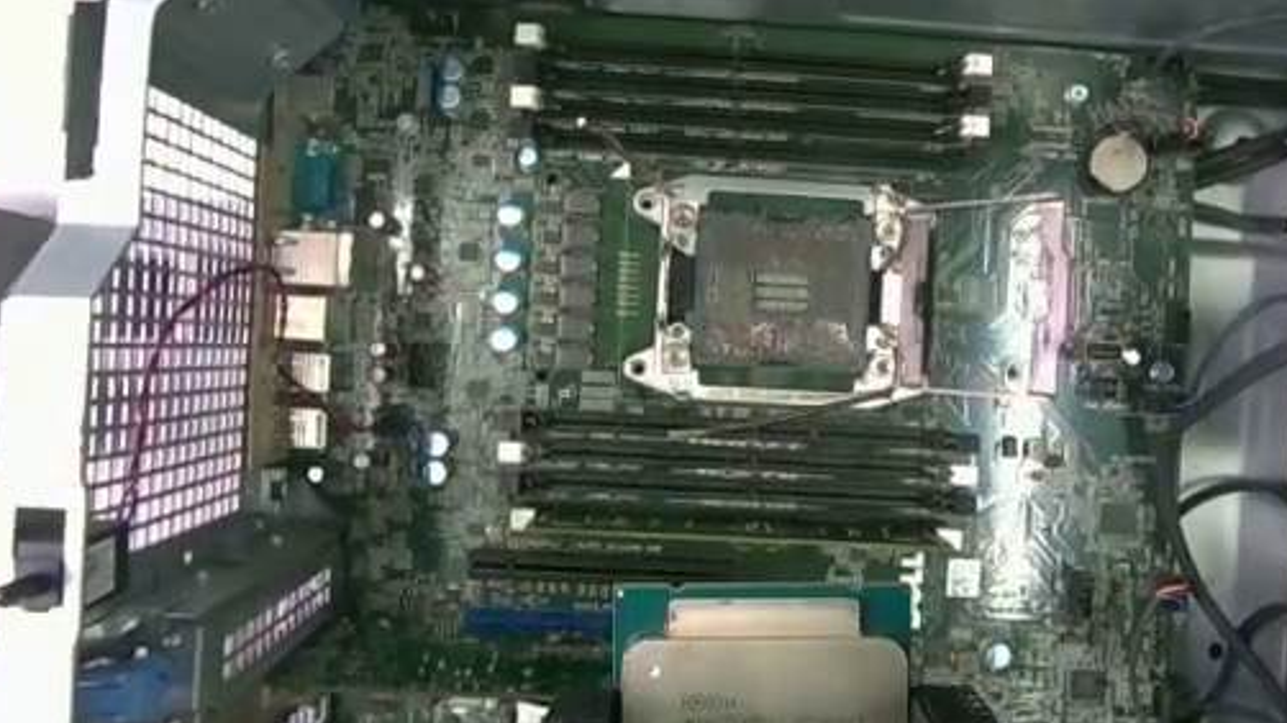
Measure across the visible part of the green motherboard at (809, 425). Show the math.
True size: about 28.2 cm
Edge pixels: (328, 419), (1148, 430)
Size in pixels = sqrt((1148 - 328)^2 + (430 - 419)^2) = 820 px
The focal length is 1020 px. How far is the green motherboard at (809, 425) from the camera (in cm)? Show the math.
Distance = focal length * true size / size in pixels = 1020 * 28.2 / 820 = 35.1 cm
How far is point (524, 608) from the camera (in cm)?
34.3
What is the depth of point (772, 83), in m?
0.347
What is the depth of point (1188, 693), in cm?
36.6
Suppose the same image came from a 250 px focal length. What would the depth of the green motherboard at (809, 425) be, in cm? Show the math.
Distance = focal length * true size / size in pixels = 250 * 28.2 / 820 = 8.6 cm
